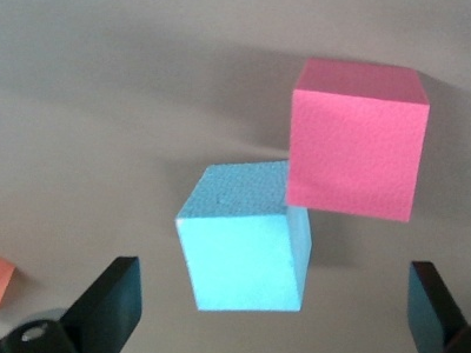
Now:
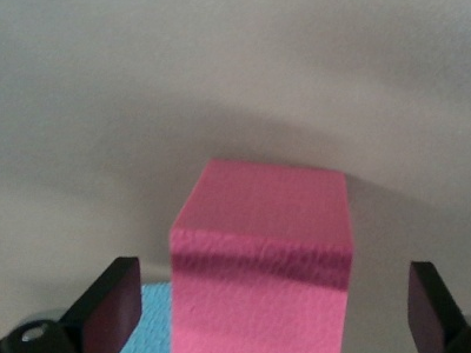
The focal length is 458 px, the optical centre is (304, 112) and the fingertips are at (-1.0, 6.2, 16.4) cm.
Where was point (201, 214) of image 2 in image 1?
[311, 84]
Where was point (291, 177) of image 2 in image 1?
[375, 70]
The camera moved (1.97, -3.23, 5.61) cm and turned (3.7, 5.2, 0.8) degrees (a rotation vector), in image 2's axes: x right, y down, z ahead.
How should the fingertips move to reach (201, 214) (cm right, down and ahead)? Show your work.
Match in image 1: (311, 84)
Lens distortion: small
Without the rotation = (311, 84) rotated by (-3.7, -5.2, -0.8) degrees = (269, 114)
Shift in y = 114 − 214 = -100 px
Pixels from centre = 114 − 112 = 2 px
Depth = (focal length × move down − pixels from centre × move ahead) / shift = (458 × (-3.23) − 2 × 5.61) / (-100) = (-1479.34 − 11.22) / (-100) = -1490.56 / (-100) = 14.9 cm
Right of the camera = (x − centre x) × depth / focal length = (201 − 304) × 14.9 / 458 = -3.4 cm
Down from the camera = (y − centre y) × depth / focal length = (214 − 112) × 14.9 / 458 = 3.3 cm
From the fingertips = (right, down, depth) − fingertips = (-3.4, 3.3, 14.9) − (-1.0, 6.2, 16.4) = (-2.4, -2.9, -1.5) cm
Would closing now pinch that exact spot? no
